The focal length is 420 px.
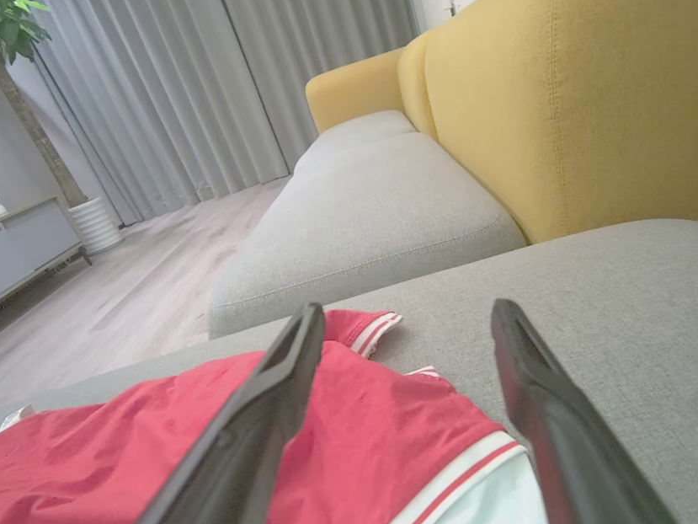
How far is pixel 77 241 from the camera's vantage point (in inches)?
117.57

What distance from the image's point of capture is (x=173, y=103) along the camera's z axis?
364.9 cm

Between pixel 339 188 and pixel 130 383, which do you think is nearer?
pixel 130 383

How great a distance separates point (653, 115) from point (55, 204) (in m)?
3.318

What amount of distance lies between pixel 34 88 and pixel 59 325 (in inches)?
93.26

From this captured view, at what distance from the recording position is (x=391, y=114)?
2.379 m

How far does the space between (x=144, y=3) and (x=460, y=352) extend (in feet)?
13.256

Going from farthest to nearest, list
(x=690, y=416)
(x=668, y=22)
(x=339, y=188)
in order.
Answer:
(x=339, y=188)
(x=668, y=22)
(x=690, y=416)

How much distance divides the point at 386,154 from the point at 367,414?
3.544 ft

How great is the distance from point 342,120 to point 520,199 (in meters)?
2.352

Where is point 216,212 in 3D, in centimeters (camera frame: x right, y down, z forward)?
(-99.1, -37.0, 332.2)

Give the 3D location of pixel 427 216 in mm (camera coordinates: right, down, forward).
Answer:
(134, -77, 703)

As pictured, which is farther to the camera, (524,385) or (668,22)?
(668,22)

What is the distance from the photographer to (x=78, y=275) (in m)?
2.868

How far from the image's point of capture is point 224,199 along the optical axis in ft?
12.234

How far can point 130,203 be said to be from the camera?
4.027 meters

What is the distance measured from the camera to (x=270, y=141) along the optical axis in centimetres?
376.5

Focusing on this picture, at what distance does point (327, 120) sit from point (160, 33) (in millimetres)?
1684

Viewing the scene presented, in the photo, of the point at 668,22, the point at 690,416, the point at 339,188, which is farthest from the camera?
the point at 339,188

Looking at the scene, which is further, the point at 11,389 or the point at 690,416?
the point at 11,389

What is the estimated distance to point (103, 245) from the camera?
3.322m

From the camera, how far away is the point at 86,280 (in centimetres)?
266.8

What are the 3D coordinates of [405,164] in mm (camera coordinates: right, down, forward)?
(147, -251, 1076)
